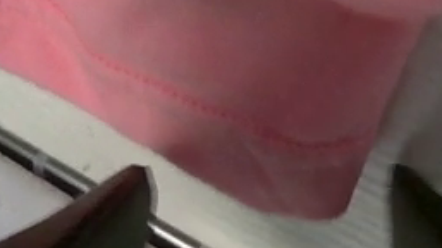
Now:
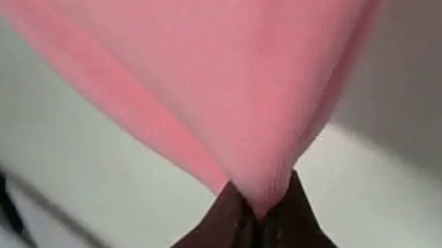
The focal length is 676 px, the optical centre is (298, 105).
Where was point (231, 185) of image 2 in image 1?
on the gripper
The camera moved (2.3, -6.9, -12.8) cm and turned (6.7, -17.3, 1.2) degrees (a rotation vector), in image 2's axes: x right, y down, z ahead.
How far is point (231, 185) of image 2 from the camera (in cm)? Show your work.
In image 1: it moves with the camera, so can't triangulate
Depth ≈ 12.7 cm
